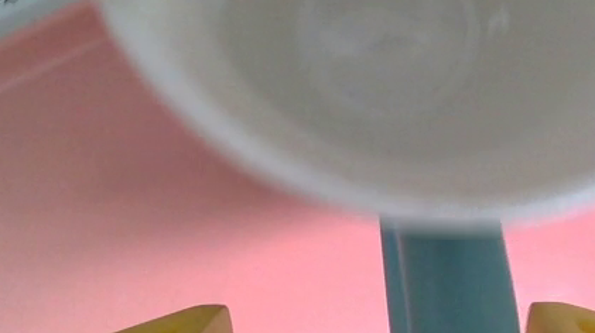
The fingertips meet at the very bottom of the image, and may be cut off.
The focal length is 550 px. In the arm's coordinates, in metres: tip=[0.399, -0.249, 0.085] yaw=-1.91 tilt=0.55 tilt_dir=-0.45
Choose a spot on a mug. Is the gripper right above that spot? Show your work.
Mug: pixel (338, 21)
Going straight down, the gripper lands at: (364, 270)
Error right in the image ≈ -0.006 m
Error up in the image ≈ 0.067 m
Image right, in the arm's axes = (cos(yaw), sin(yaw)) = (cos(-1.91), sin(-1.91)) = (-0.333, -0.943)
Image up, in the arm's axes = (-sin(yaw), cos(yaw)) = (0.943, -0.333)
Move = error right × image right + error up × image up = -0.006 × (-0.333, -0.943) + 0.067 × (0.943, -0.333) = (0.065, -0.017) m
New position = tip + move = (0.399, -0.249) + (0.065, -0.017) = (0.464, -0.266) m
Length of the move = √(0.065² + (-0.017)²) = 0.067 m
Lined up (within 0.02 m)? 0.067 ≥ 0.02, so no
